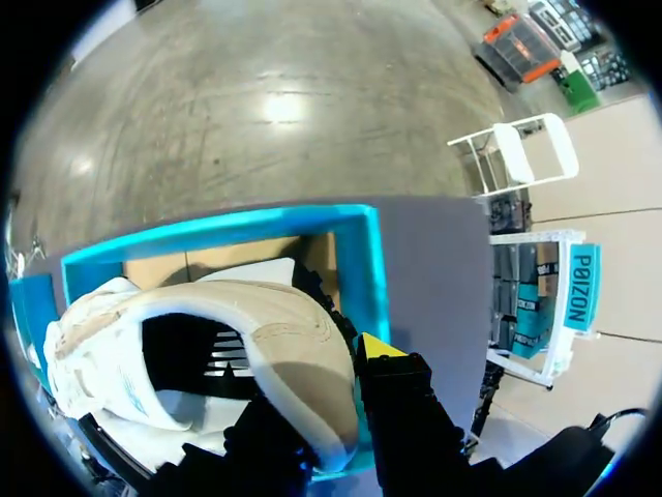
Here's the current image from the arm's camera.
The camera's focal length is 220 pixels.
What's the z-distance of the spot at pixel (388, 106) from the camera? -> 118.4 cm
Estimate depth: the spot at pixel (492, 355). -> 108.2 cm
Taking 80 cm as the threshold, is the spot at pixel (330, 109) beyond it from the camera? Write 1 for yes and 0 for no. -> 1
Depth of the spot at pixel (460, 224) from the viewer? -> 35.6 cm
